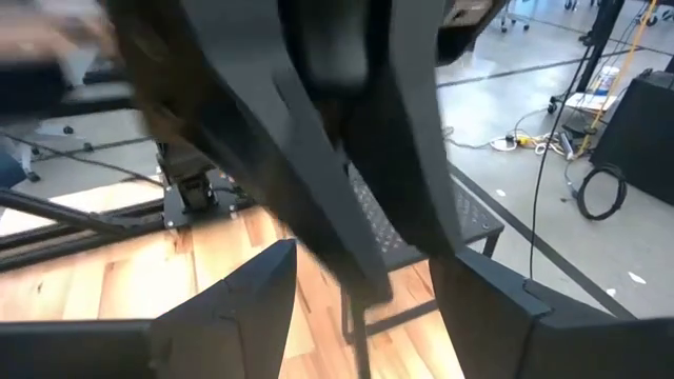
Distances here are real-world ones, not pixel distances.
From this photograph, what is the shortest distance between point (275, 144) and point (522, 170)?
243.3 centimetres

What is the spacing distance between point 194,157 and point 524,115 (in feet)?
9.398

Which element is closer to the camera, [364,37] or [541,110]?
[364,37]

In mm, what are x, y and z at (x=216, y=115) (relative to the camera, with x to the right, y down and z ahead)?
(-25, -16, 73)

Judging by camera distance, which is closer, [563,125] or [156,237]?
[156,237]

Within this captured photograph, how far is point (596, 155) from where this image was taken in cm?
208.9

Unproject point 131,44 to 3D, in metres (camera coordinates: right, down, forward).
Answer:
(-0.042, -0.030, 0.070)

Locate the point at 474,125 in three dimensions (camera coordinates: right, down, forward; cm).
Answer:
(108.2, -50.3, 262.5)

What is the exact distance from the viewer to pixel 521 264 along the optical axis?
158.8 cm

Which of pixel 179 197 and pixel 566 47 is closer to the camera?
pixel 179 197

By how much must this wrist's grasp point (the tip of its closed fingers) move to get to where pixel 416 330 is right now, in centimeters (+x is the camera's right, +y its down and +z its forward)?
(10.1, 16.9, 35.1)

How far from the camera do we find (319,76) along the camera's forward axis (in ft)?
0.267

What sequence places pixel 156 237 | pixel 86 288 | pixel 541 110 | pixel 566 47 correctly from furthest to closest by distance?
1. pixel 566 47
2. pixel 541 110
3. pixel 156 237
4. pixel 86 288

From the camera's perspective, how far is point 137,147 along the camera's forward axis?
95.99 inches

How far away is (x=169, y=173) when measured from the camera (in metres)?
0.547

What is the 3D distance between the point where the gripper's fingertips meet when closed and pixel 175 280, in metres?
0.508

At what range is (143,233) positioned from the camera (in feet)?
1.976

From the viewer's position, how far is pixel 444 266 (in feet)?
0.306

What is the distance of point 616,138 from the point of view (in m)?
1.961

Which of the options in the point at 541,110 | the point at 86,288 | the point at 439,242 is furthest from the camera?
the point at 541,110

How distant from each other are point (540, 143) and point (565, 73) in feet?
5.173

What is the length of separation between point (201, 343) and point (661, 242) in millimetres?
2308

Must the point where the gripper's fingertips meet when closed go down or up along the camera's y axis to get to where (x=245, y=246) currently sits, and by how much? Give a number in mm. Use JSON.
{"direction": "down", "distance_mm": 76}

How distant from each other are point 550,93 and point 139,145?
11.327ft

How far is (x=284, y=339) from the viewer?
3.49 inches

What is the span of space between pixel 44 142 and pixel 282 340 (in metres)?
3.217

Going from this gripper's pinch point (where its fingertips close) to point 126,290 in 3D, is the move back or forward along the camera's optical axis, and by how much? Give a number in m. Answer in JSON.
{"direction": "forward", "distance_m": 0.406}
